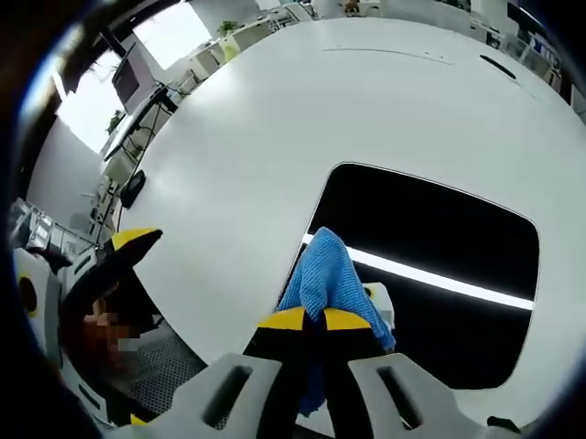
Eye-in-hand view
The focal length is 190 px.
**Question:** Do you think point (329,188) or point (179,198) is closer to the camera?
**Answer:** point (329,188)

**Question:** Looking at this photo, would you say point (163,283) is nearer to the camera than point (284,258)? Answer yes or no.
**Answer:** no

**Question:** Of the two, point (336,165) and point (361,246), which is closest to the camera?
**Answer:** point (361,246)

